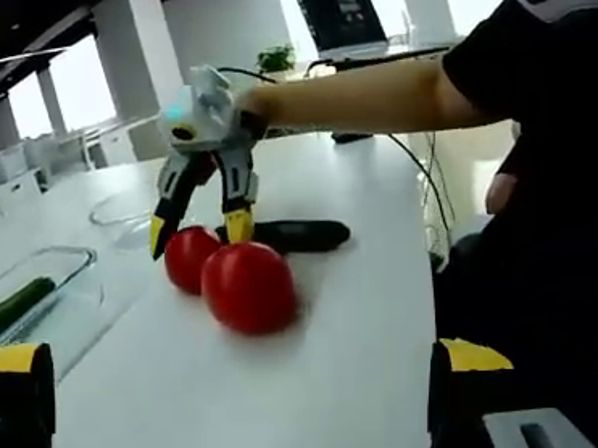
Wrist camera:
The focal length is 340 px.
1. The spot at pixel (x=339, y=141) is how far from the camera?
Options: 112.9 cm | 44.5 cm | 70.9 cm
70.9 cm
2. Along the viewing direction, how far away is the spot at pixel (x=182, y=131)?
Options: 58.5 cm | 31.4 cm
31.4 cm
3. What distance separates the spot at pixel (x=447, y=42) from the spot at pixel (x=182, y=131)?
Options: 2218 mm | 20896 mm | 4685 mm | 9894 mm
4685 mm
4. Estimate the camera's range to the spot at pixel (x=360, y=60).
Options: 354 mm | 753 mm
753 mm
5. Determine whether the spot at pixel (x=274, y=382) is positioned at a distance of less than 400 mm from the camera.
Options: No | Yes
Yes
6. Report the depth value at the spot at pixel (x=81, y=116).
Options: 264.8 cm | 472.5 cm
472.5 cm
